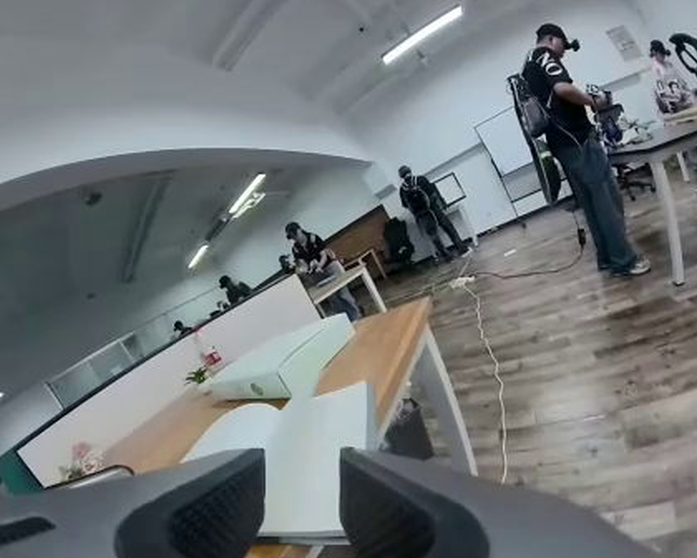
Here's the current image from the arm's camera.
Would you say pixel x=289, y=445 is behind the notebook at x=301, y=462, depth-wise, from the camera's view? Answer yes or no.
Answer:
yes
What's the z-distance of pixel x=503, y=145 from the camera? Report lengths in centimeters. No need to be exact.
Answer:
I'd say 353 centimeters.
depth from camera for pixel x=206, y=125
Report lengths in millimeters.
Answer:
Approximately 1748 millimeters.
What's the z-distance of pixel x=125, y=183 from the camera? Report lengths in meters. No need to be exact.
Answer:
Roughly 2.52 meters.
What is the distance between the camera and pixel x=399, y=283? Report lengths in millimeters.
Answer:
Approximately 4230 millimeters.
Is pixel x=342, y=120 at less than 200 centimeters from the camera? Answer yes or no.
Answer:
no
